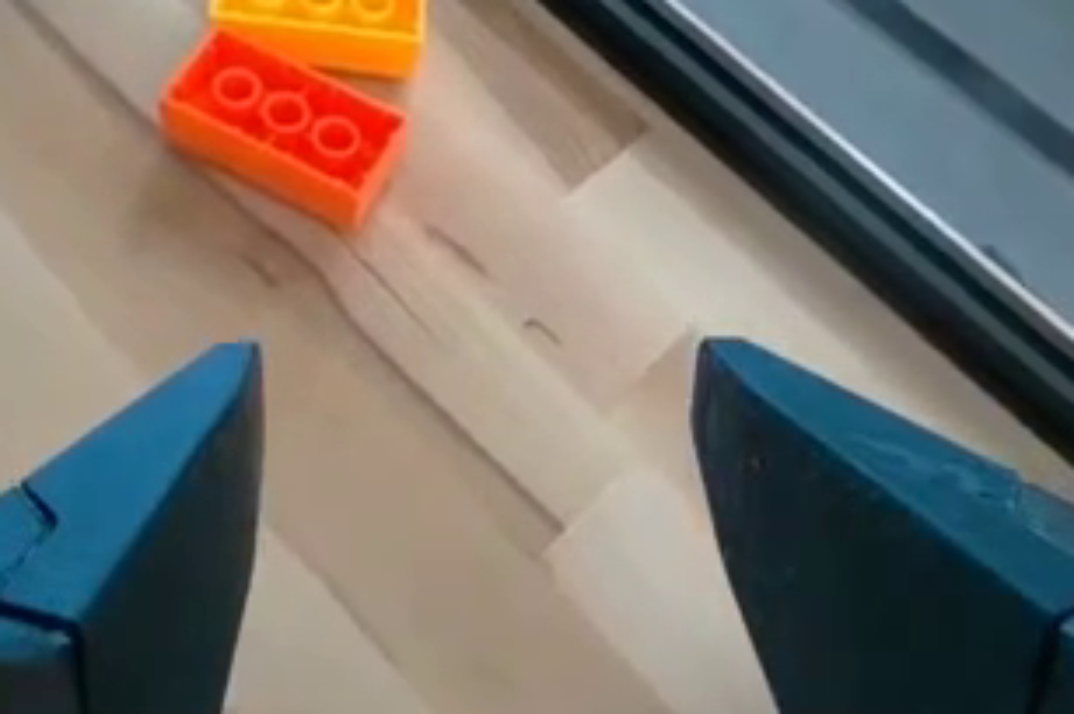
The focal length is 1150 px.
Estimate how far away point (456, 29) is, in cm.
37.9
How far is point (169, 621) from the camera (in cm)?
7.4
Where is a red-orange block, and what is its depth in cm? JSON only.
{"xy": [253, 113], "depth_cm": 32.8}
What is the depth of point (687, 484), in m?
0.306
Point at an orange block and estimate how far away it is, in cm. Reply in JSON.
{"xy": [330, 5], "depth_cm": 34.8}
